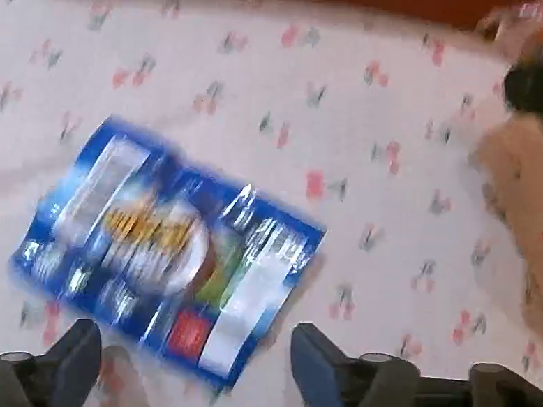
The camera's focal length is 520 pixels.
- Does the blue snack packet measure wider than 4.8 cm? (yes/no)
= Yes
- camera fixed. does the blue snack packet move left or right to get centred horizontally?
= right
